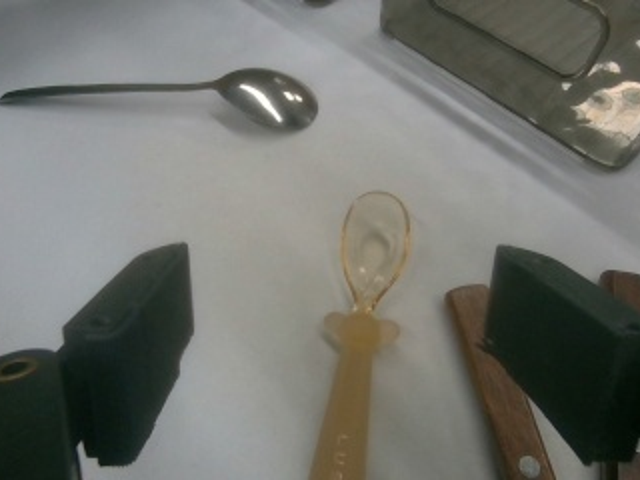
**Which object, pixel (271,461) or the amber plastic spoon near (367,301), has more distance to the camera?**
amber plastic spoon near (367,301)

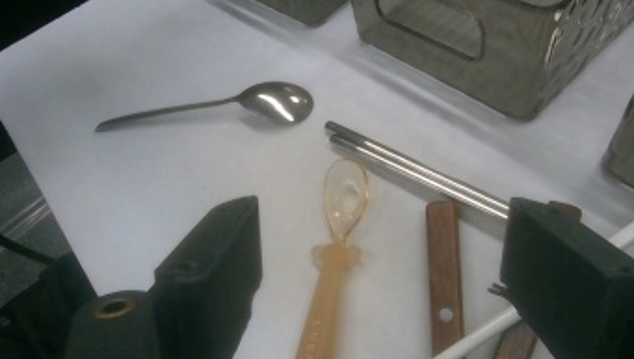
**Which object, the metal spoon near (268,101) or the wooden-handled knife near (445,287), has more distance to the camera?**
metal spoon

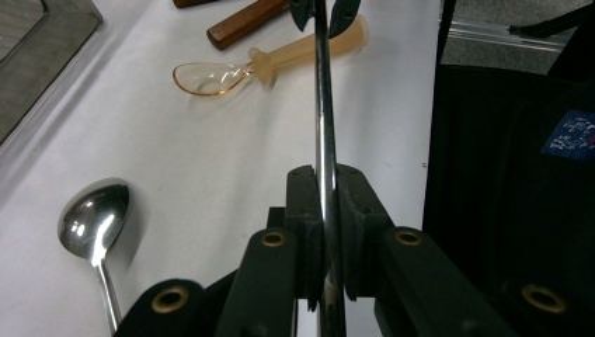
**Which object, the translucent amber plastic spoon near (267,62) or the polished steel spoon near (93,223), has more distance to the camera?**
translucent amber plastic spoon

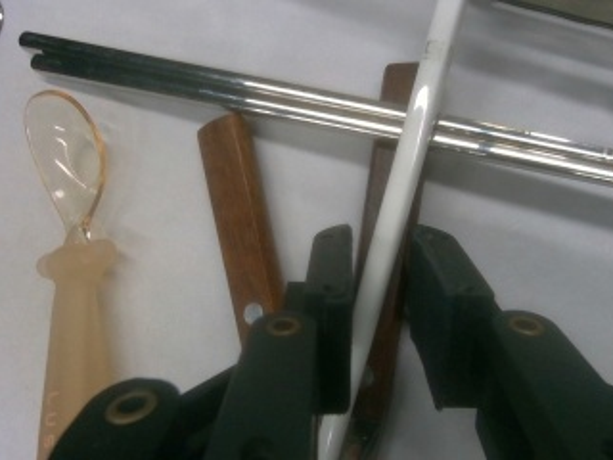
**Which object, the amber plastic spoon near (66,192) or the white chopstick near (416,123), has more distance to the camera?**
amber plastic spoon

